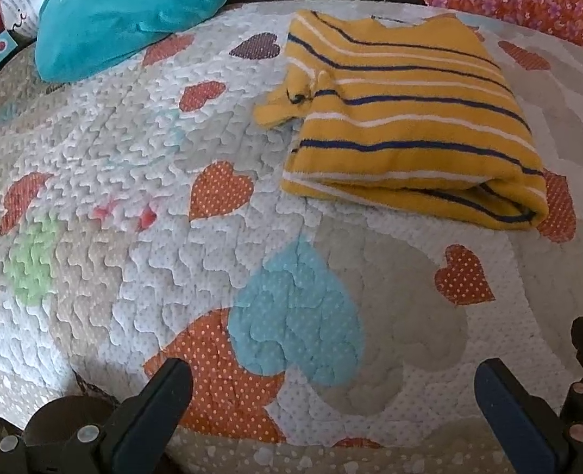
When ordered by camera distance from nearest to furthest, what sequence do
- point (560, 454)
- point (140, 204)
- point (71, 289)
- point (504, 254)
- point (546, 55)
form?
point (560, 454)
point (504, 254)
point (71, 289)
point (140, 204)
point (546, 55)

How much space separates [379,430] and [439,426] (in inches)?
1.43

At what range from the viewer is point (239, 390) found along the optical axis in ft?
0.62

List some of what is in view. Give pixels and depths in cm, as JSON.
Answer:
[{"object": "heart-patterned quilt", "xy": [120, 202], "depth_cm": 27.7}, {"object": "yellow navy-striped knitted garment", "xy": [408, 115], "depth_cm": 20.6}]

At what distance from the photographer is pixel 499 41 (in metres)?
0.40

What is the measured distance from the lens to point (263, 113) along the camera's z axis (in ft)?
0.90

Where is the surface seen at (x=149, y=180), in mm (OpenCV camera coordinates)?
(-133, -54, 289)

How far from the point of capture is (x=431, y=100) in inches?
8.28

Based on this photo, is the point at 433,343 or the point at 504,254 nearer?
the point at 433,343

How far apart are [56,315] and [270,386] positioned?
0.20 meters

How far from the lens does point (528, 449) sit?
0.06 meters

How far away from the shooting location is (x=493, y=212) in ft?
0.72

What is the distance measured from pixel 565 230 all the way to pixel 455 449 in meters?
0.20

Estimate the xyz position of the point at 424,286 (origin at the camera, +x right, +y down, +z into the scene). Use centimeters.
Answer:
(8.5, 3.1, 20.2)

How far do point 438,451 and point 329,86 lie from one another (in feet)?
0.82

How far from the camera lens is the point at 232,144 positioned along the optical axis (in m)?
0.30

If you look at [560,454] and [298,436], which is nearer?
[560,454]

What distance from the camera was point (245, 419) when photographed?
7.20 inches
